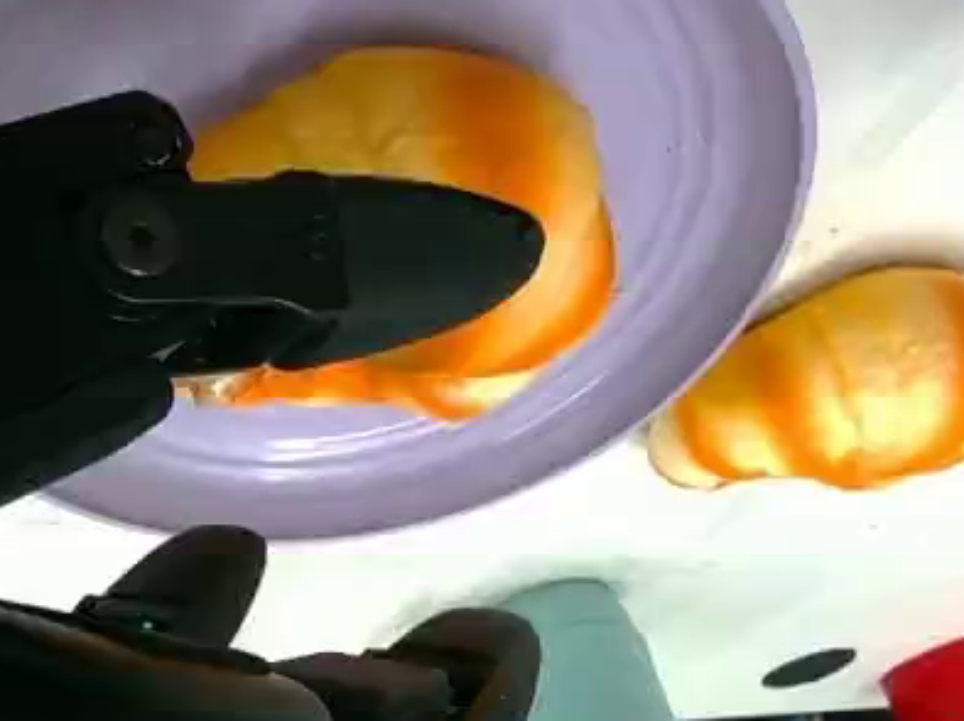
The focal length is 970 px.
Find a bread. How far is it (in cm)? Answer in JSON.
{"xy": [874, 383], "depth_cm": 26.1}
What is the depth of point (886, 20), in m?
0.20
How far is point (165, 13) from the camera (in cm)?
17.0
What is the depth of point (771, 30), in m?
0.17
